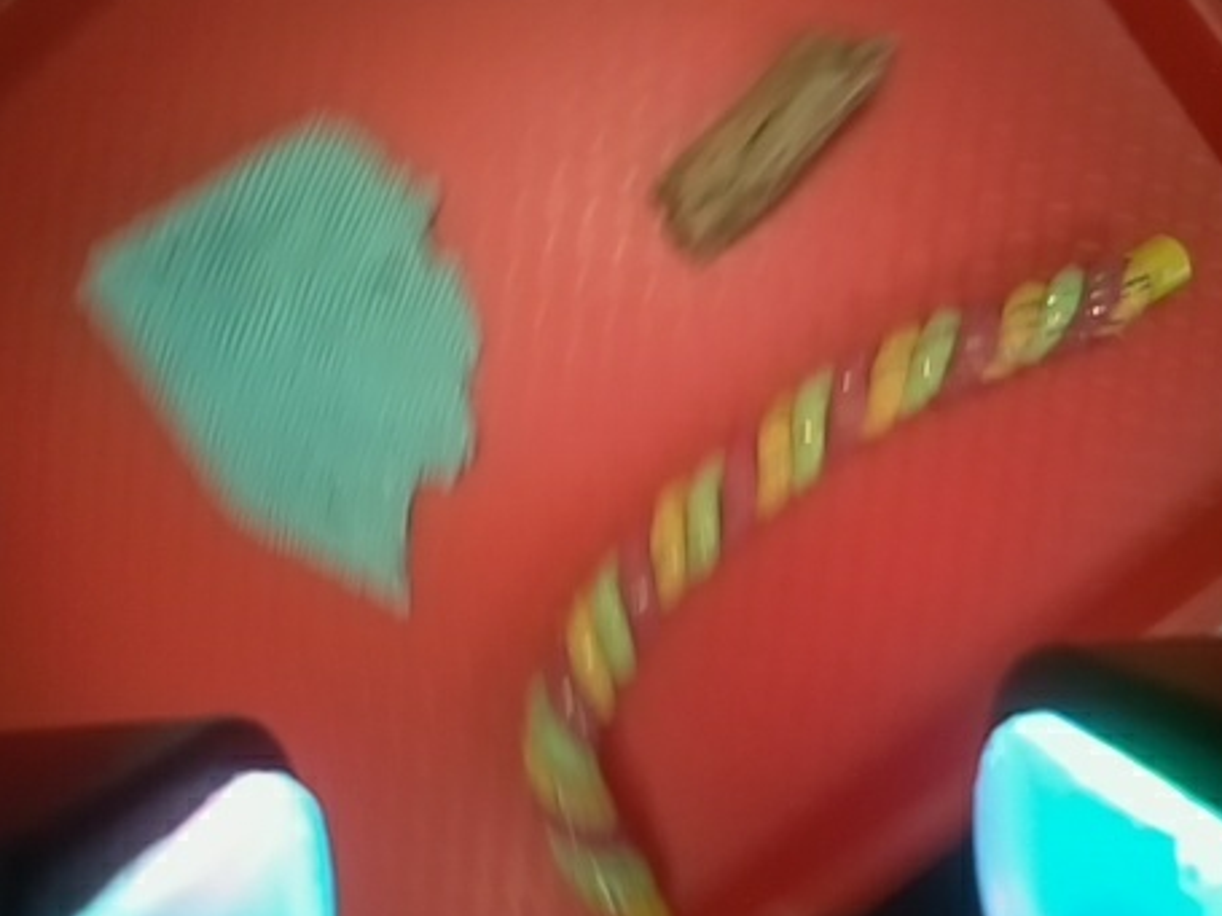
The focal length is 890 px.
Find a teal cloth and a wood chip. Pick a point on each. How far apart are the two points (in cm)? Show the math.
Teal cloth: at (283, 304), depth ≈ 20.5 cm
Wood chip: at (747, 162), depth ≈ 19.9 cm
Gap in the image plane ≈ 11.2 cm
Depth gap = 20.5 − 19.9 = 0.6 cm
Distance = √(gap in the image plane² + depth gap²) = √(11.2² + 0.6²) = 11.2 cm
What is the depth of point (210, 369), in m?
0.206
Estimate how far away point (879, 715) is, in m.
0.211
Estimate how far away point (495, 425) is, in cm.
20.9
